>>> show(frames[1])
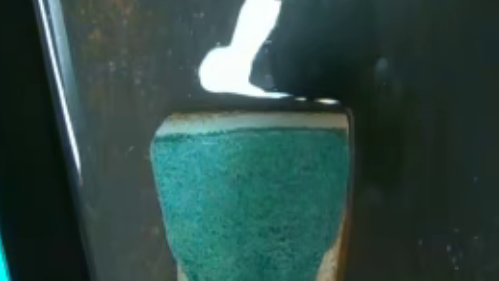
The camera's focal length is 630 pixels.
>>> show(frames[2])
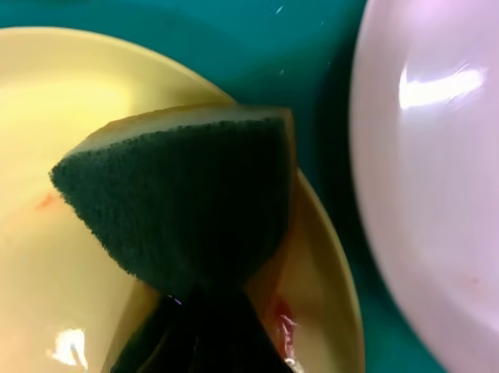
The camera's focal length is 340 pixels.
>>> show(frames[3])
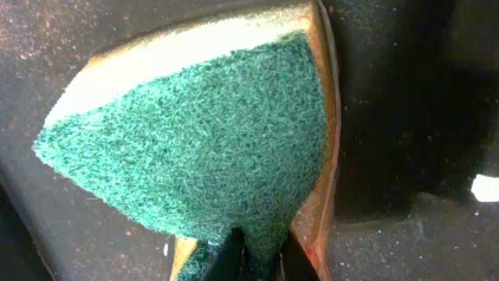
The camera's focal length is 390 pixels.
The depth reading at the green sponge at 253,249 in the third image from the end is 7.1 in.
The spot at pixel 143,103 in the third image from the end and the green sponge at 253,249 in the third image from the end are 2.4 in apart.
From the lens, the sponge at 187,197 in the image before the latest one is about 3.0 in away.
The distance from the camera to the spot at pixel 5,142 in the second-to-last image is 4.1 in.
